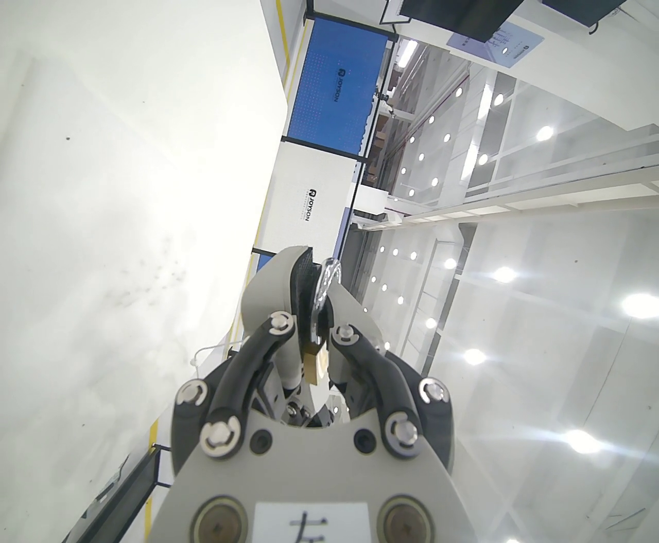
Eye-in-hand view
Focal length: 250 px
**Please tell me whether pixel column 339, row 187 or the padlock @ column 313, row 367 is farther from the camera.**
pixel column 339, row 187

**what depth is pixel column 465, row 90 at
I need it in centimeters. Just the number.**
467.6

